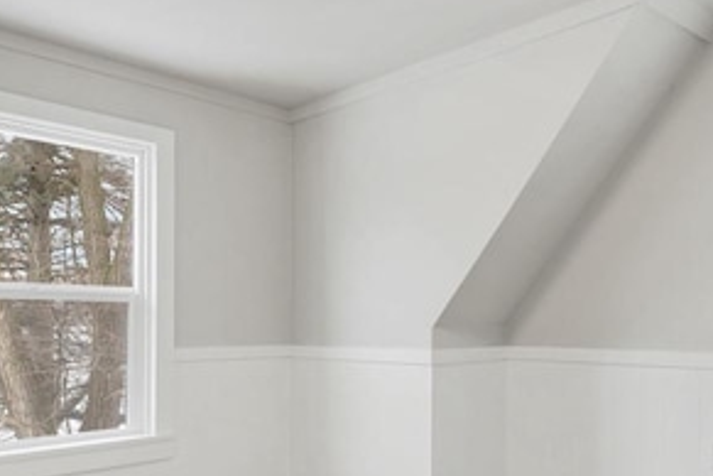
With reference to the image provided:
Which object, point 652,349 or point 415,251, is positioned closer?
point 652,349

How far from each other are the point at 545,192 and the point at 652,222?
466 millimetres

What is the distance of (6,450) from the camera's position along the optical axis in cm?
313

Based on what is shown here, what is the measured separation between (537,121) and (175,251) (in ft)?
6.12

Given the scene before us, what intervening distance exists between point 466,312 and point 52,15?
1.95 metres

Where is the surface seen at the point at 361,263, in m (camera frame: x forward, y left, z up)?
(3.53, -0.05, -0.14)

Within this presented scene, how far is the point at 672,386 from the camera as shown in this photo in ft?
8.71

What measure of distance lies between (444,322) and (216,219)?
1.34 metres

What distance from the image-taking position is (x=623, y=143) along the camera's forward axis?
2.84 meters

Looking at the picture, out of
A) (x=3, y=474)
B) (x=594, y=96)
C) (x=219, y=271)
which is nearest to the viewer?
(x=594, y=96)

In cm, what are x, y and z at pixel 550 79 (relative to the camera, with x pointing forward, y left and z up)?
(268, -74, 59)

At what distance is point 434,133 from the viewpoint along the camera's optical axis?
10.4ft

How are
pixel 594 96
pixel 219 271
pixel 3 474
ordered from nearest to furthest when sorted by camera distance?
pixel 594 96 → pixel 3 474 → pixel 219 271

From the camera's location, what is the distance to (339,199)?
12.2ft

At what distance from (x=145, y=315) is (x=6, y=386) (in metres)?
0.63

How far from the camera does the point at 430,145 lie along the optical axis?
3.20 meters

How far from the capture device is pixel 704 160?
262 cm

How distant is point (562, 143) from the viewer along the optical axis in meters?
2.69

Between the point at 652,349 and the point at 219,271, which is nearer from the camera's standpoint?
the point at 652,349

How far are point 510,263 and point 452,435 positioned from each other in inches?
32.7

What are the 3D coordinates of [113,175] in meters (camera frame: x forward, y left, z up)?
(3.60, 1.06, 0.26)

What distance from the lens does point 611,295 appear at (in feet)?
9.55

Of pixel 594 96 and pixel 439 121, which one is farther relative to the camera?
pixel 439 121
